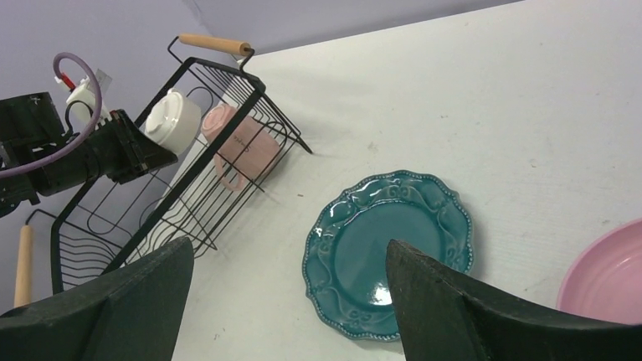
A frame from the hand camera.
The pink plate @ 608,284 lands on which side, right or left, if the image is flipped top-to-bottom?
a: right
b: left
a
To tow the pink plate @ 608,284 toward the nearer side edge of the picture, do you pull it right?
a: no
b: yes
b
